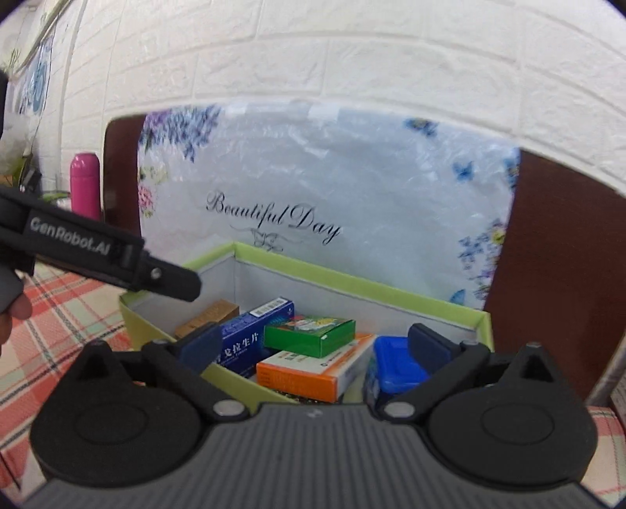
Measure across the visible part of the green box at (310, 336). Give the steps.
Physical size: about 7.9 cm
Opposite edges: (264, 333), (351, 340)
Size in pixels = sqrt((351 - 264)^2 + (340 - 333)^2) = 87 px
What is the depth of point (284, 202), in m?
0.296
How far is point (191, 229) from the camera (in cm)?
36.4
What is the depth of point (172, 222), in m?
0.375
